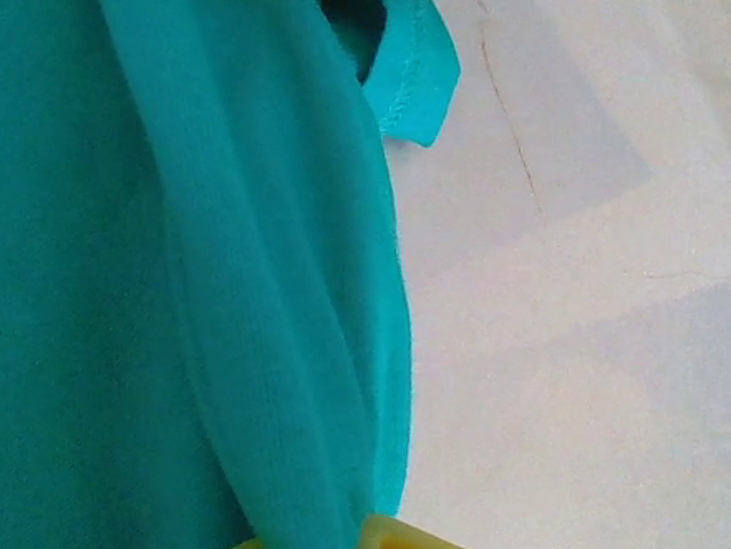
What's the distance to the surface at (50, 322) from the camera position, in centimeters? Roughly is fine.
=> 10 cm
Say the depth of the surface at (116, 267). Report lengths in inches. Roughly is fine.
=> 4 in
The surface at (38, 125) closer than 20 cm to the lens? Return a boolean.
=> True
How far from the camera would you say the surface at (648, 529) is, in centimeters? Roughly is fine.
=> 20 cm
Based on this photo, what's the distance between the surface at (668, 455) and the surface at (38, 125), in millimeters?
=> 214 mm
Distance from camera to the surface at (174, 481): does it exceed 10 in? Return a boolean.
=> False
